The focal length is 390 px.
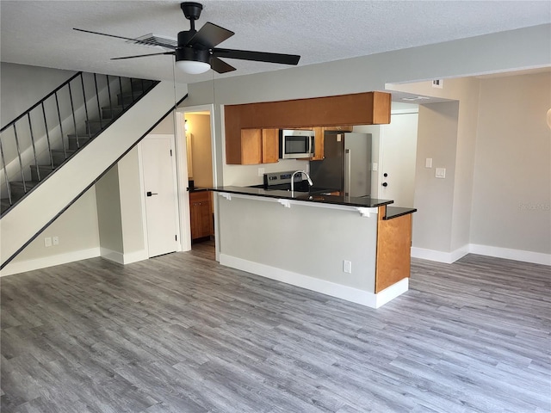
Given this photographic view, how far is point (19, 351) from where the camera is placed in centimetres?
321

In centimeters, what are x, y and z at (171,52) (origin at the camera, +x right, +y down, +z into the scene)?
(-65, -97, 247)

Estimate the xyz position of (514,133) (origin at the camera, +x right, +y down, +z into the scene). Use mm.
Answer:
(3201, -975, 5250)

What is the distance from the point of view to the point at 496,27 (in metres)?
2.85

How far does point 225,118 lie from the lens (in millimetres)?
5273

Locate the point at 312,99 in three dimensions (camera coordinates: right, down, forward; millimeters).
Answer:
(409, -1171, 4281)

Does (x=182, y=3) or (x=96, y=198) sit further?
(x=96, y=198)

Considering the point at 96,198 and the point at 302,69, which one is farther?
the point at 96,198

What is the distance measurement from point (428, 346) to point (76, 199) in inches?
151

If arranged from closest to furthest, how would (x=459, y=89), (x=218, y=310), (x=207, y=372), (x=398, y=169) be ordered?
(x=207, y=372), (x=218, y=310), (x=459, y=89), (x=398, y=169)

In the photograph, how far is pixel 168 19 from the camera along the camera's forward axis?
266 cm

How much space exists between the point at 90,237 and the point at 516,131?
618cm

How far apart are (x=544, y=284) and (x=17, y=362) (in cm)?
529

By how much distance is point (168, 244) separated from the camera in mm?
5969

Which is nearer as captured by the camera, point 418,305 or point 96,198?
point 418,305

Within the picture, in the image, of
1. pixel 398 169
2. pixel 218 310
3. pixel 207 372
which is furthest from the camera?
pixel 398 169

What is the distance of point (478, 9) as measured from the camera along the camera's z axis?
2.48 metres

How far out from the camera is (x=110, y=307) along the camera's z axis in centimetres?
405

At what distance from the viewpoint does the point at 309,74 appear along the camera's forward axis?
421 centimetres

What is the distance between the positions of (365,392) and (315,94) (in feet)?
9.58

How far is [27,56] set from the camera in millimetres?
3768

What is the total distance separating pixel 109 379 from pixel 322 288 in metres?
2.31

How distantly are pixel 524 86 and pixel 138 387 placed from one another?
558cm
